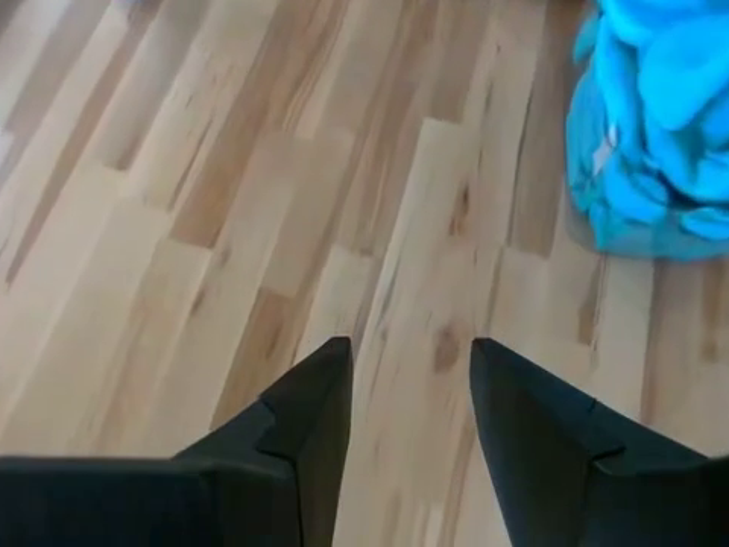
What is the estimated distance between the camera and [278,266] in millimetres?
391

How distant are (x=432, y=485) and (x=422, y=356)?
92 millimetres

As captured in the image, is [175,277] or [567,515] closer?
[567,515]

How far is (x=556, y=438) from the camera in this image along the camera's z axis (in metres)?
0.066

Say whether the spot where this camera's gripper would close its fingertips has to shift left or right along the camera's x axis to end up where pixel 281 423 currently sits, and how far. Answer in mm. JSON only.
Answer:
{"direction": "left", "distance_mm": 23}

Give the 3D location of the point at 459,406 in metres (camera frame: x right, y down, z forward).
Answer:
(0.071, 0.099, 0.365)

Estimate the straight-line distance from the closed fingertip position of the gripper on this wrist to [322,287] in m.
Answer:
0.282

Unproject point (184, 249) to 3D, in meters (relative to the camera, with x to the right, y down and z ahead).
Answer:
(-0.142, -0.019, 0.390)

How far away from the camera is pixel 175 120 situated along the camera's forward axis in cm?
42.6

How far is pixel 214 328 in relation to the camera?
37.3cm

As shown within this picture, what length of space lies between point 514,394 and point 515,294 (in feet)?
1.085

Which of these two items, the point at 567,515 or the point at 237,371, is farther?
the point at 237,371

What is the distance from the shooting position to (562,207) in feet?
1.386

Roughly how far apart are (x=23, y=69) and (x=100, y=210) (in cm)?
15.9

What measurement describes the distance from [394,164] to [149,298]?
8.90 inches

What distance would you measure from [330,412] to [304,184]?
35.4 centimetres

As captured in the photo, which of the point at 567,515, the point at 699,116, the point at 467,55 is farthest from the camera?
the point at 467,55

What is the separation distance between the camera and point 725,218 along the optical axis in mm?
313

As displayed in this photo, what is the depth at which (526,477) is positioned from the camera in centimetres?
7.6

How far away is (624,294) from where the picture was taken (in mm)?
401

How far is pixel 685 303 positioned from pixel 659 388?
0.078 m

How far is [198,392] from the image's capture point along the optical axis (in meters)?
0.357

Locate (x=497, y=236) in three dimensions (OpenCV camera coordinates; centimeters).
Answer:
(11.1, -3.1, 41.0)

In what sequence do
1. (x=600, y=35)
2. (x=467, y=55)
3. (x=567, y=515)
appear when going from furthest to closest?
1. (x=467, y=55)
2. (x=600, y=35)
3. (x=567, y=515)

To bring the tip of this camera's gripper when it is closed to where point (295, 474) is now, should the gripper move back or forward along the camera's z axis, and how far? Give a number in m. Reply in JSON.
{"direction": "back", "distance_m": 0.051}

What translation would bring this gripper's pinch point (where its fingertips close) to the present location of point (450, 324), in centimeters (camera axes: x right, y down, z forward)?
(5.5, 2.0, 27.5)

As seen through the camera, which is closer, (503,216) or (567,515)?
(567,515)
